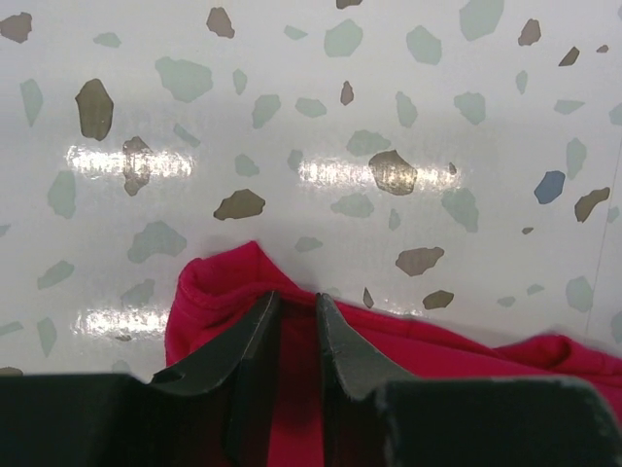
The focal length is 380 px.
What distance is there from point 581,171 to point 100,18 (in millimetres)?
198

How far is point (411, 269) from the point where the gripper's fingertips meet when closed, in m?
0.051

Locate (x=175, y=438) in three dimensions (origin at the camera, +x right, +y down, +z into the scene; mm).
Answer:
(-17, 23, 44)

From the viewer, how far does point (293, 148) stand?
14.5cm

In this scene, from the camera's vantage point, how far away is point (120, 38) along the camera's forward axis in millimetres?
130

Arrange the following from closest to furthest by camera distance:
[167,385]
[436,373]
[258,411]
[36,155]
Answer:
[167,385], [258,411], [36,155], [436,373]

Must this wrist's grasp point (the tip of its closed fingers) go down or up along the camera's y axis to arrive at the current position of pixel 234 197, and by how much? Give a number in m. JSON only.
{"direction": "up", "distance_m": 0.040}

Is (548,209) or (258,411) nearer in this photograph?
(258,411)

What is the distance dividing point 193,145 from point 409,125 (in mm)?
83

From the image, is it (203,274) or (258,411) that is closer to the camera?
(258,411)

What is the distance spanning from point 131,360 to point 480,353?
0.485 feet

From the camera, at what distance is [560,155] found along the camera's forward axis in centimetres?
16.1

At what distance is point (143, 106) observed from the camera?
13.5cm

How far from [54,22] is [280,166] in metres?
0.089

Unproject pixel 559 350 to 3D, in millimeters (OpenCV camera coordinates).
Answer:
(110, 52, 171)

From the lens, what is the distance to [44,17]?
126 millimetres

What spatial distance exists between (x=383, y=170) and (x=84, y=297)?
126 mm

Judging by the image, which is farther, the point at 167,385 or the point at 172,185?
the point at 172,185

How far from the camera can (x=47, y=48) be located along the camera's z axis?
0.128 meters

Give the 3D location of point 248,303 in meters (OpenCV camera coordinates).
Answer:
(-0.027, 0.026, 0.146)

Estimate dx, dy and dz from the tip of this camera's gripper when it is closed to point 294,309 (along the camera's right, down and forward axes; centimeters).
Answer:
(-0.1, 0.5, 0.2)

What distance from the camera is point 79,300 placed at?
14.4 centimetres

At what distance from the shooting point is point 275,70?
0.139 meters

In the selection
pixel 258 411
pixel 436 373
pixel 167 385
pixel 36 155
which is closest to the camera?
pixel 167 385

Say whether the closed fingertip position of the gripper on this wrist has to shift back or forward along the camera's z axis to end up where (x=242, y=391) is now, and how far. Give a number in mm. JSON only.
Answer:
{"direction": "back", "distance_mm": 79}

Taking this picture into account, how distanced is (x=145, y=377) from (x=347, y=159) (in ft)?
0.392

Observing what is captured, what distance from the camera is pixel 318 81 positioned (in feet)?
0.466
